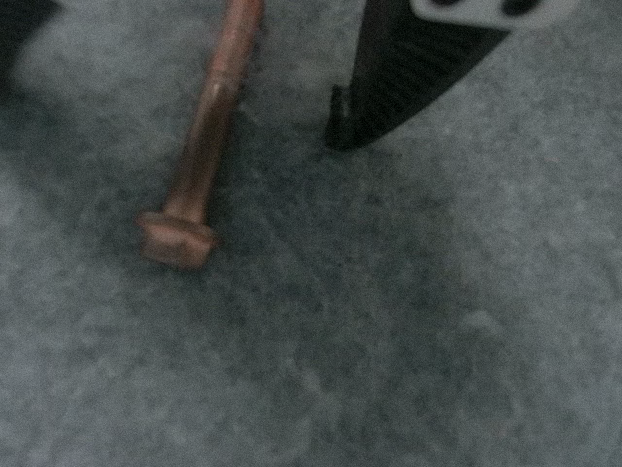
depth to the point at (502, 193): 4 in
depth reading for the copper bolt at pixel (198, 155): 4 in
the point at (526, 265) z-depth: 4 in
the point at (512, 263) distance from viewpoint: 4 in
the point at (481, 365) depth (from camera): 4 in
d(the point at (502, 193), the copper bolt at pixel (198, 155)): 3 in
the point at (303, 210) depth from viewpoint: 4 in
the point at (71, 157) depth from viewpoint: 4 in
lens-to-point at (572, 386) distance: 4 in
